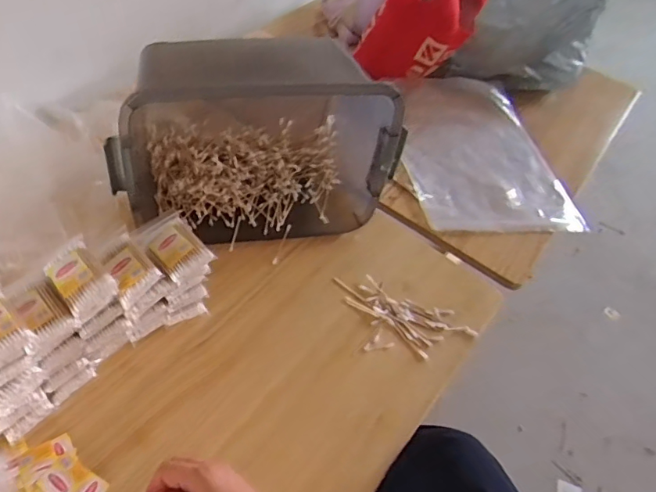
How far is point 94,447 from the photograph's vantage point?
531 millimetres

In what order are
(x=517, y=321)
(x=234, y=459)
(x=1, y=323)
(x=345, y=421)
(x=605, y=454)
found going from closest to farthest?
(x=1, y=323) < (x=234, y=459) < (x=345, y=421) < (x=605, y=454) < (x=517, y=321)

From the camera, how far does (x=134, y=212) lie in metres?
0.666

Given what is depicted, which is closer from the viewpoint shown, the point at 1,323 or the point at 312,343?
the point at 1,323

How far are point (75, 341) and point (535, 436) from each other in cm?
115.4

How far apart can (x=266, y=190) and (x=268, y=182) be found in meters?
0.014

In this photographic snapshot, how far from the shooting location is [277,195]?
2.684 ft

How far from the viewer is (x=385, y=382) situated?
26.02 inches

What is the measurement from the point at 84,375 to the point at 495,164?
84.2 cm

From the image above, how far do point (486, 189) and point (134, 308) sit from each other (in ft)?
2.322

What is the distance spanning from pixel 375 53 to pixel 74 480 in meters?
0.993

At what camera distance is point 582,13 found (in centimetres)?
116.8

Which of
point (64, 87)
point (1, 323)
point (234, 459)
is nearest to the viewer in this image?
point (1, 323)

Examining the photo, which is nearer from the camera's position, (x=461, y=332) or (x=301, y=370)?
(x=301, y=370)

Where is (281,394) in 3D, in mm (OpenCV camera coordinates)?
(-62, 191, 632)

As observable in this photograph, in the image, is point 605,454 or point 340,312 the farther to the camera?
point 605,454

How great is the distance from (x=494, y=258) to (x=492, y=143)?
325mm

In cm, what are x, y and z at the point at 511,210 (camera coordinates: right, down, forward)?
(33.4, -6.5, 99.1)

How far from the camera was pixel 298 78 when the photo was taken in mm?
735

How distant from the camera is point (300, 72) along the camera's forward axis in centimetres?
73.3

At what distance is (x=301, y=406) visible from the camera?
0.626 m

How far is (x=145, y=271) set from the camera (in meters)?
0.551

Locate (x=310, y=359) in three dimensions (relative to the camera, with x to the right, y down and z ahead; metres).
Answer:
(-0.027, 0.152, 0.665)
